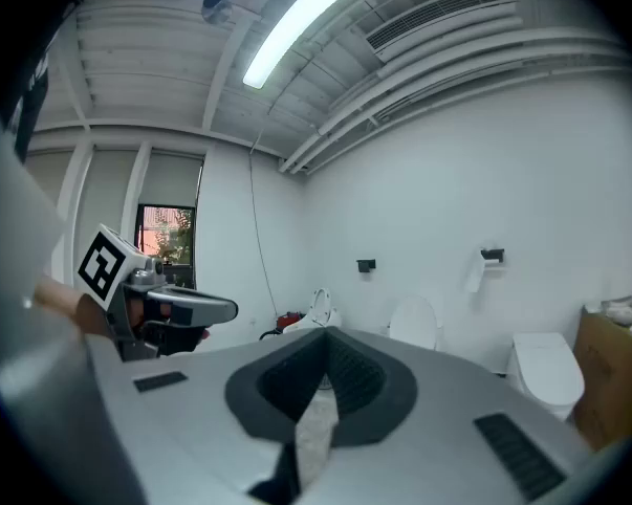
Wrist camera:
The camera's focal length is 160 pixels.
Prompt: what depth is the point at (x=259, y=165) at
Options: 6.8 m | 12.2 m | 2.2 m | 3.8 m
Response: 2.2 m

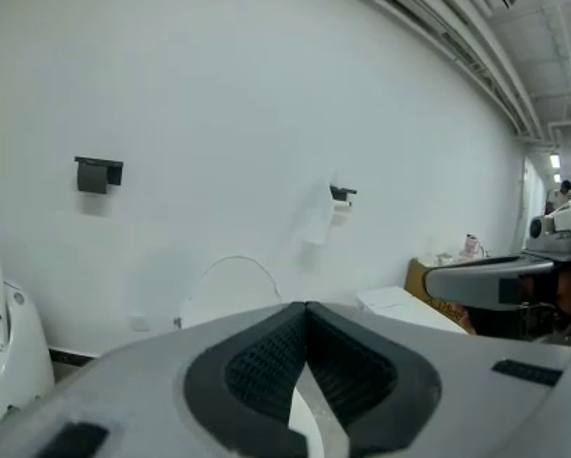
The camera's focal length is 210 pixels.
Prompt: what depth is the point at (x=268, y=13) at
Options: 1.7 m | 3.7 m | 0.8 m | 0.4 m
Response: 0.8 m

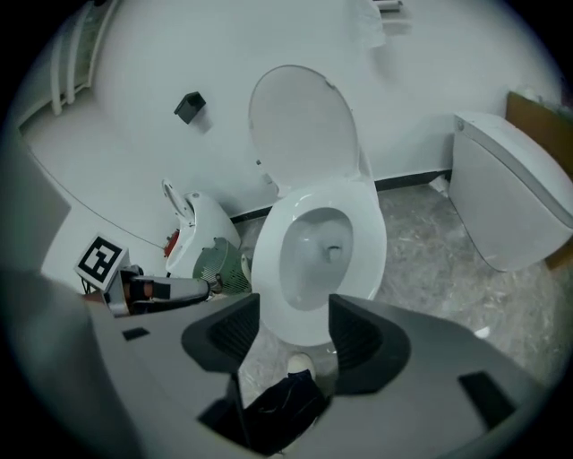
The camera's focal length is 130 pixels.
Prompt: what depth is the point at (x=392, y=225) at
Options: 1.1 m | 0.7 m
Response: 0.7 m

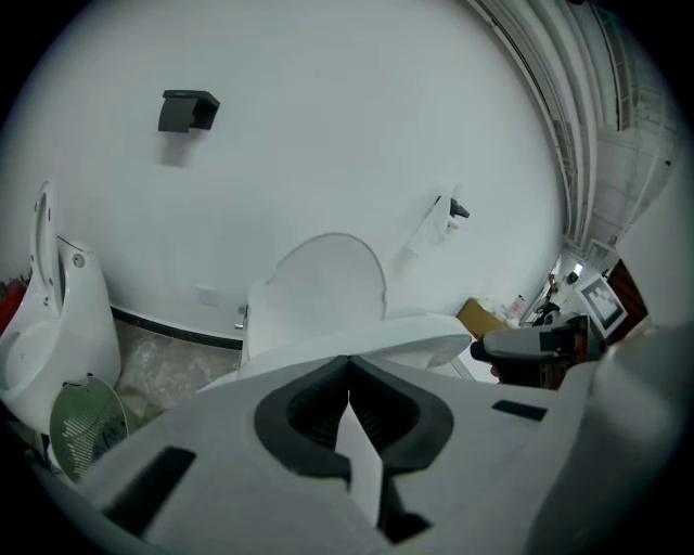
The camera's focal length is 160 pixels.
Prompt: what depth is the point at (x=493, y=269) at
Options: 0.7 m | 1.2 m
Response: 1.2 m

